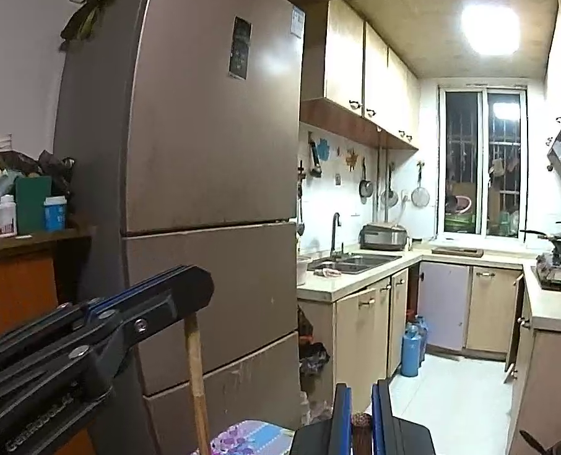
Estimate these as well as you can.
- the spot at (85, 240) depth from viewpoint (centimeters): 90
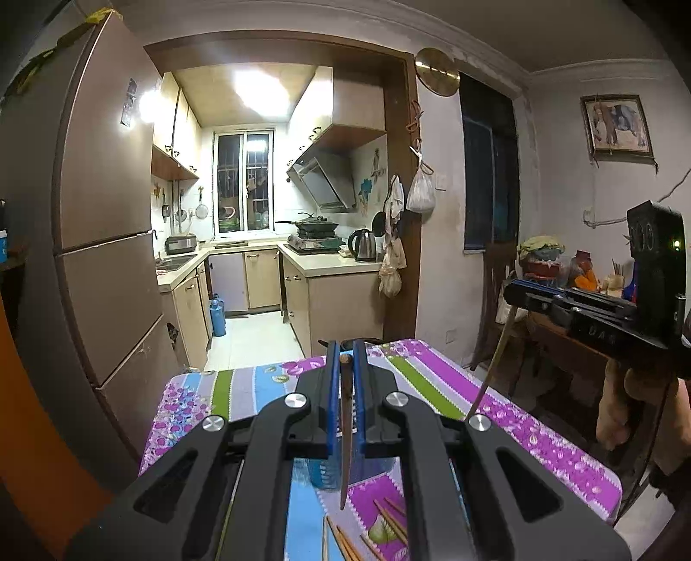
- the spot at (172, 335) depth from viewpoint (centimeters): 128
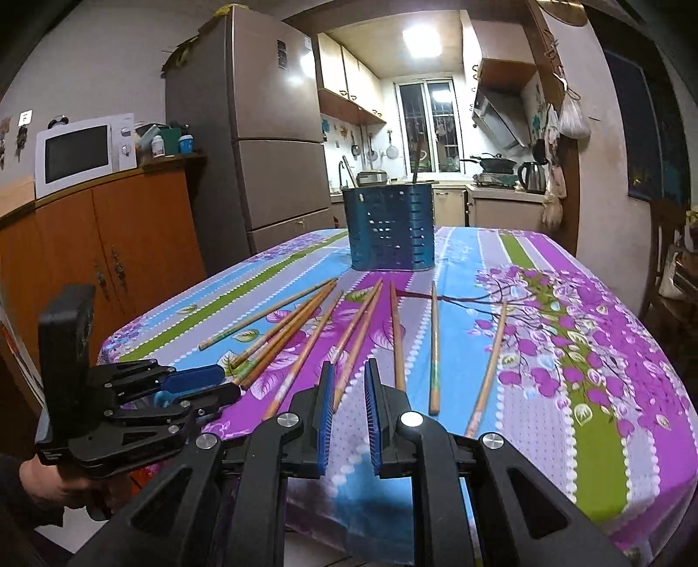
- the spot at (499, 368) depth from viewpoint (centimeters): 19
